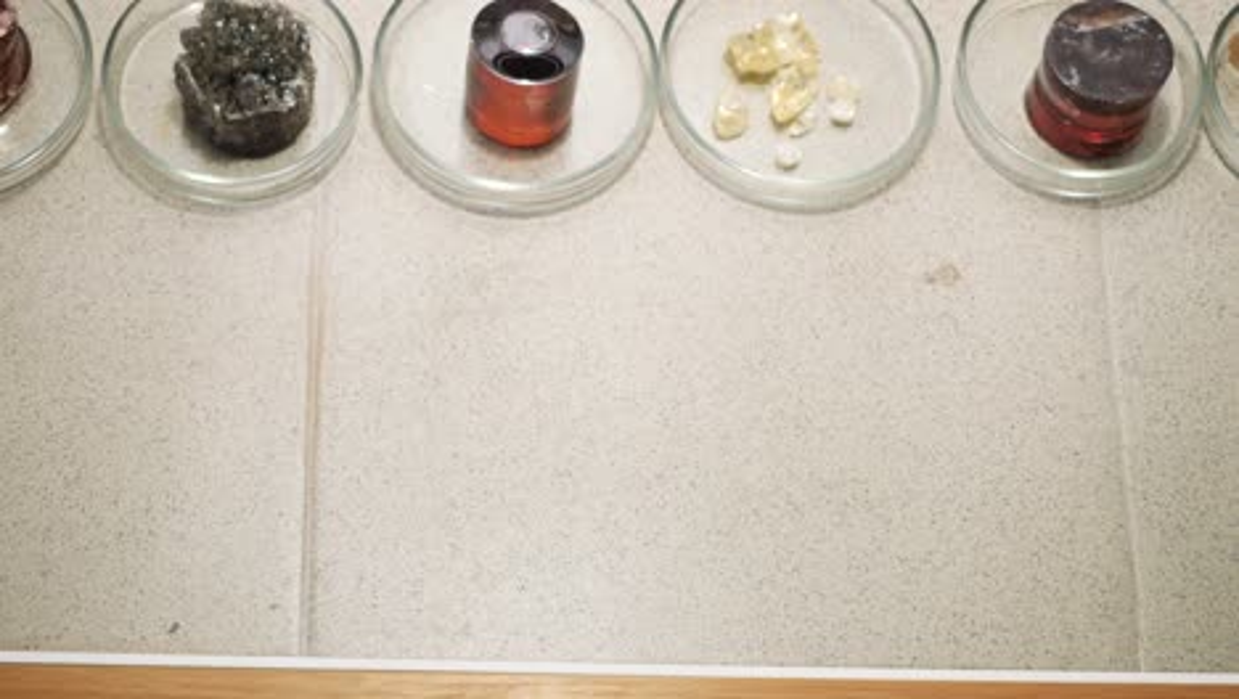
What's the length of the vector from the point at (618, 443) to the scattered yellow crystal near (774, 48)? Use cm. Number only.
15.0
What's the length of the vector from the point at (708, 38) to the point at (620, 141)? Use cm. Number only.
5.4
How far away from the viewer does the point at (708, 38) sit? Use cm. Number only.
76.3
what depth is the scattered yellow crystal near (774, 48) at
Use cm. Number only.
75.3
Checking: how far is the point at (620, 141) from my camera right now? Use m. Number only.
0.740
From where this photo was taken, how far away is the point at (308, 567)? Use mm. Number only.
684
